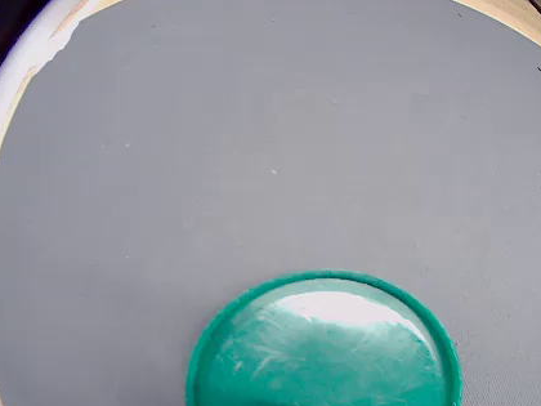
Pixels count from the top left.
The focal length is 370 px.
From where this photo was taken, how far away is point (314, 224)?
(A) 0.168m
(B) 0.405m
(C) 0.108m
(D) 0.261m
C
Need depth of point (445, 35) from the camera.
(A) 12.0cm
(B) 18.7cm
A
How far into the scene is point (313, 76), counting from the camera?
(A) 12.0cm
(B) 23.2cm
A
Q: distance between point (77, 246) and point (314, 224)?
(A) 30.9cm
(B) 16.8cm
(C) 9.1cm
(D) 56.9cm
C
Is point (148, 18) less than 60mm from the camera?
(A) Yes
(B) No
B
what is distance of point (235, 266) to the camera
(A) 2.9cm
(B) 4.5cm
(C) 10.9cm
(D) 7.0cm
C
